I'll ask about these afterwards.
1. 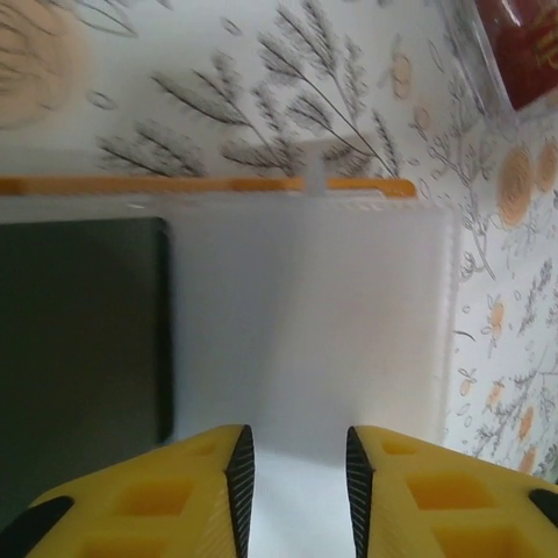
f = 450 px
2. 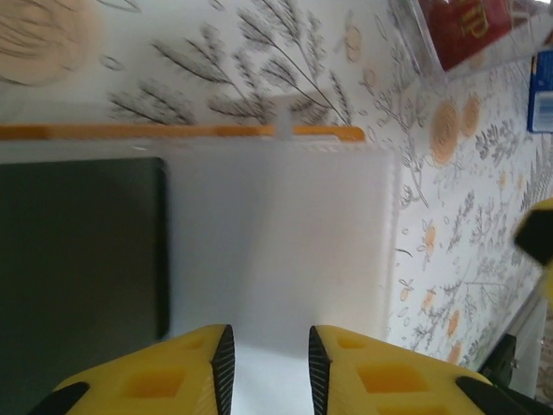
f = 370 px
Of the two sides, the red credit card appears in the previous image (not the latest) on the right.
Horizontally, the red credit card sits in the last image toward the right.
